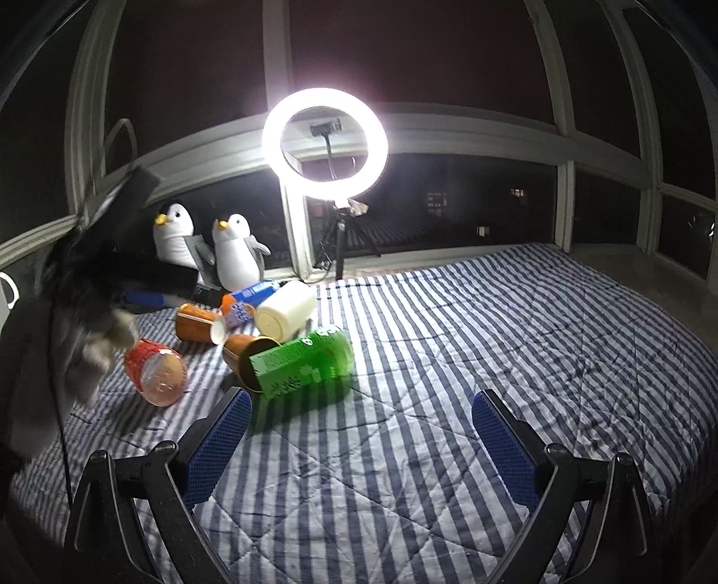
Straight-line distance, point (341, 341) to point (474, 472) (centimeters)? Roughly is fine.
22
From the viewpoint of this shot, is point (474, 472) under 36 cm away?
yes
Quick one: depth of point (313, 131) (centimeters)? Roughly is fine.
56
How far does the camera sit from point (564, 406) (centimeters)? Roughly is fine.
26
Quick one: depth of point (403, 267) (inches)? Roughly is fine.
30
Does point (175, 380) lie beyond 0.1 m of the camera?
yes
